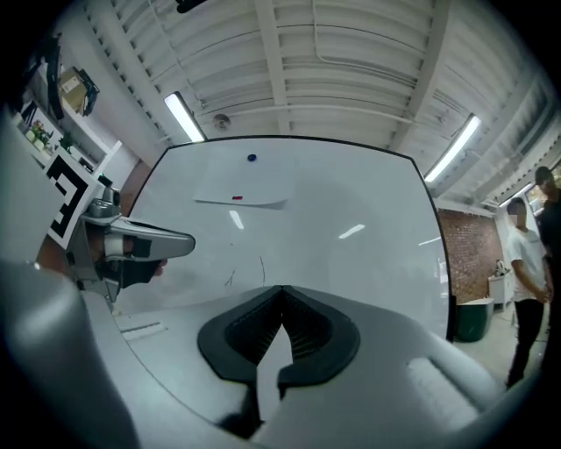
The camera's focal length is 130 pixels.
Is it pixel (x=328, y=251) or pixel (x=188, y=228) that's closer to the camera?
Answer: pixel (x=328, y=251)
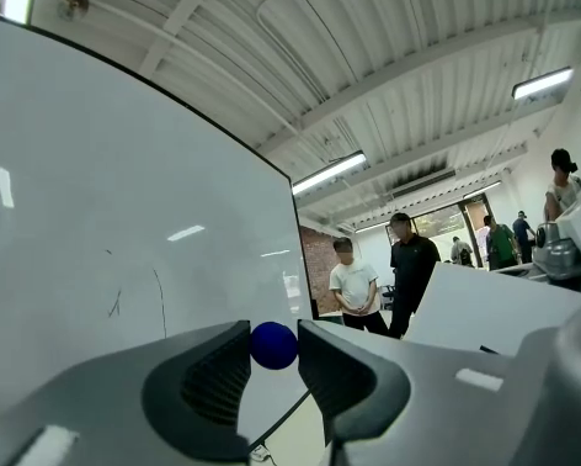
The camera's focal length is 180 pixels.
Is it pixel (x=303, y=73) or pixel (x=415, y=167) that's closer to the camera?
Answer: pixel (x=303, y=73)
